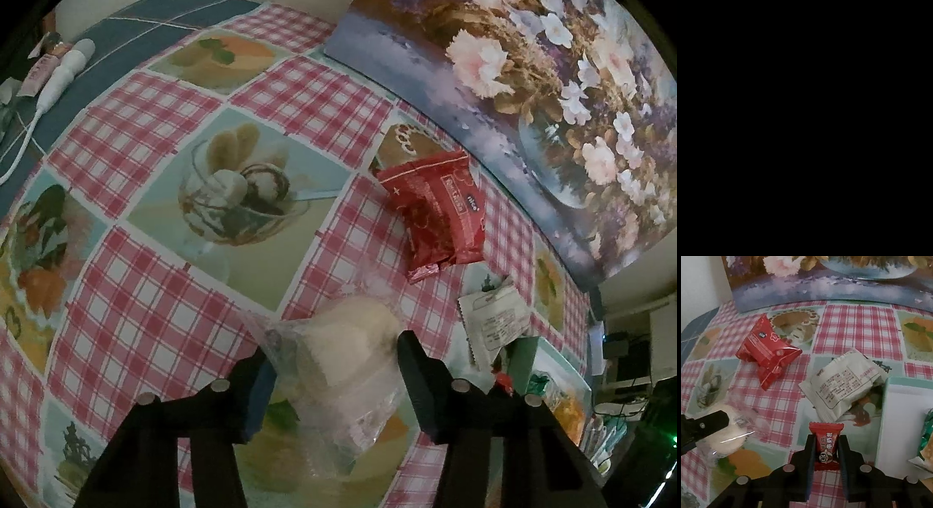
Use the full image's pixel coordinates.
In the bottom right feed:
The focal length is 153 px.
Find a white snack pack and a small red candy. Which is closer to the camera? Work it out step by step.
White snack pack: at (842, 385), depth ≈ 15.7 cm
Small red candy: at (826, 447), depth ≈ 11.0 cm
Compare the depths: 11.0 < 15.7
Answer: small red candy
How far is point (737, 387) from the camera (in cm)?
20.2
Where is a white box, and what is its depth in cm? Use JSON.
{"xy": [897, 392], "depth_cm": 15.6}
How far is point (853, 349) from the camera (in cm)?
19.3
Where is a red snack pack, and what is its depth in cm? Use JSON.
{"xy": [766, 350], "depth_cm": 16.2}
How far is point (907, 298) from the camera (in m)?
0.206
